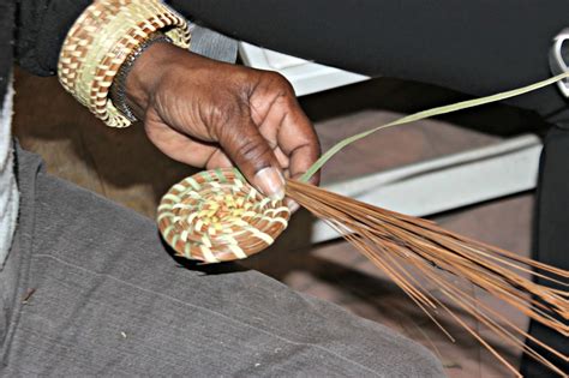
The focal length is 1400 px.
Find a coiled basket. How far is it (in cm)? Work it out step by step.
Location: (219, 217)
Edges: (157, 215), (287, 220)
Span in pixels = √((287 − 157)² + (220 − 215)²) = 130 px
Actual span ≈ 9.0 cm
Distance = focal length × actual span ÷ span in pixels = 1400 × 9.0 ÷ 130 = 96.9 cm
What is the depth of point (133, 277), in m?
1.03
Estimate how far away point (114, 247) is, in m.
1.05
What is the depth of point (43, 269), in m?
1.03
